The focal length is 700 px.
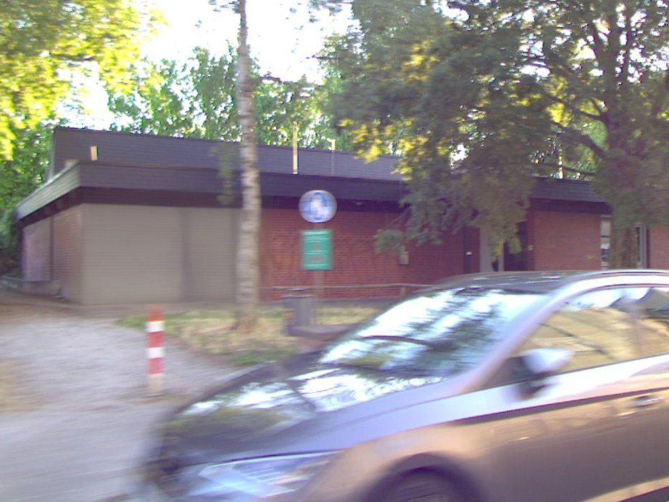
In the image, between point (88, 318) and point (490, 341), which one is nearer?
point (490, 341)

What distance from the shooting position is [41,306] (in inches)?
665

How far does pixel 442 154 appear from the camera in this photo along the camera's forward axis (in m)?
16.9

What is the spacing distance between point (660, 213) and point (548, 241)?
38.4ft

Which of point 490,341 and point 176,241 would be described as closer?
point 490,341

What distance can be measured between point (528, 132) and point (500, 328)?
11.7 metres

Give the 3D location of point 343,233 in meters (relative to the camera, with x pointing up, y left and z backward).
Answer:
(0.57, -0.29, -23.73)

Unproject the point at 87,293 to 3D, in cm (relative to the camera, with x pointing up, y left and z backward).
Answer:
(-112, 683, -1970)

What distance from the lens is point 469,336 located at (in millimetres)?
4852

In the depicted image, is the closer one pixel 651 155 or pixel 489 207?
pixel 651 155

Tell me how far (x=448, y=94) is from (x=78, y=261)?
11308mm

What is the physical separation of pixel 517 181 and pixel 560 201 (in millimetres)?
10467

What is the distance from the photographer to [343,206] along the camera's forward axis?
2376 cm

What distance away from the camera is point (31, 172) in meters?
46.9

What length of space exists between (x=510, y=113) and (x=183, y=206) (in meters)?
11.0

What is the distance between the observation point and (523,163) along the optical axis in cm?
1490

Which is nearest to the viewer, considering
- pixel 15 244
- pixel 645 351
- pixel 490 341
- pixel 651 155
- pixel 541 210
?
pixel 490 341

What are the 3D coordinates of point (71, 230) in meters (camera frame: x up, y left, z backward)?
(0.59, 7.88, -21.26)

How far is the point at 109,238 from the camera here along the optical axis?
66.7ft

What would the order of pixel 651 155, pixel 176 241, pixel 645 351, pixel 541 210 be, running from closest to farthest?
pixel 645 351 < pixel 651 155 < pixel 176 241 < pixel 541 210

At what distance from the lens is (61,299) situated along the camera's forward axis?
18.9 m

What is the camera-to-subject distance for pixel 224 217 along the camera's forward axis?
72.4 ft

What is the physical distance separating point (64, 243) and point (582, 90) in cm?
1630
